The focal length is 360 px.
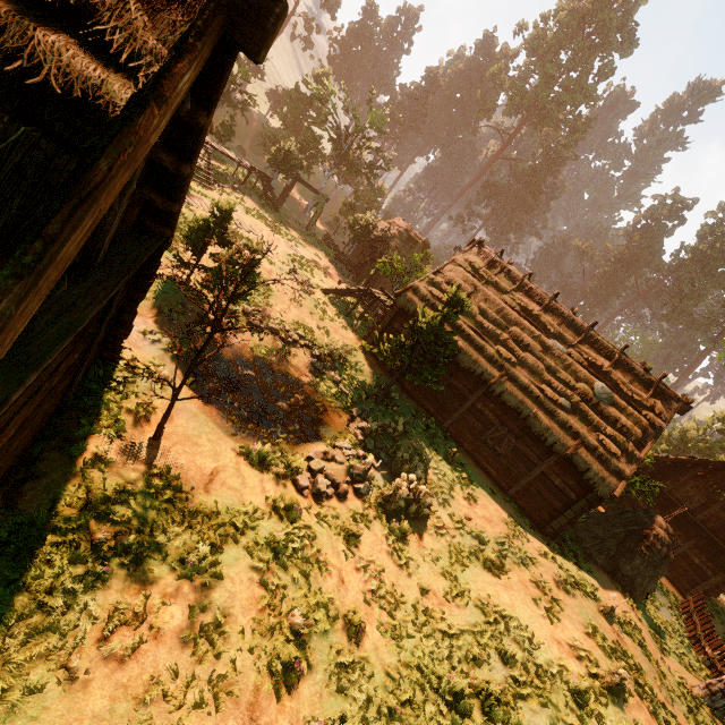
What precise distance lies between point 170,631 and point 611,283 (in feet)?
245

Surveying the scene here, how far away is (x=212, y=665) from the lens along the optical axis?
5434 millimetres

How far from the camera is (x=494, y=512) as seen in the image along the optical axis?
1413 centimetres

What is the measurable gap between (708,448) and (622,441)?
38.9 m

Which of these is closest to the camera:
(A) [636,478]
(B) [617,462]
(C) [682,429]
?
(B) [617,462]

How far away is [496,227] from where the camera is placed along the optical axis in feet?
219

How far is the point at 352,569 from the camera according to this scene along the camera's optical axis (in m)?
8.99

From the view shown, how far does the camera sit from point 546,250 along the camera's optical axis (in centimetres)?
7106

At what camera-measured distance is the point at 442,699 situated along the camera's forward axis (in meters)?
7.05

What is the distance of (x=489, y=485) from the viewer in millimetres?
15820

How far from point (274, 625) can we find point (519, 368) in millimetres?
13885

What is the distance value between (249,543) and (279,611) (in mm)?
1391

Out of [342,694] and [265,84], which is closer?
[342,694]

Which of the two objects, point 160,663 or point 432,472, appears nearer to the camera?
point 160,663

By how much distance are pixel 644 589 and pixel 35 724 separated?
18.7 meters

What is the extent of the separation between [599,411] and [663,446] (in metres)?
32.6

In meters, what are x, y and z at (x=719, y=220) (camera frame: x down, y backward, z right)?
(-21.91, -55.88, 55.09)

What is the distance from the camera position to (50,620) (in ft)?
16.2

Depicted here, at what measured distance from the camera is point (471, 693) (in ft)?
23.7

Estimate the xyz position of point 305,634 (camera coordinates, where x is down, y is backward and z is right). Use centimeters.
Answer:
(508, -677, -107)

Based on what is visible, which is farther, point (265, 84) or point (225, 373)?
point (265, 84)

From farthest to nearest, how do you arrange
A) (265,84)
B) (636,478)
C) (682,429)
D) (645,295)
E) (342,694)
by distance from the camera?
(265,84), (645,295), (682,429), (636,478), (342,694)

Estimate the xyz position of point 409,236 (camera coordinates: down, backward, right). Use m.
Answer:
(-11.77, -33.78, 4.38)
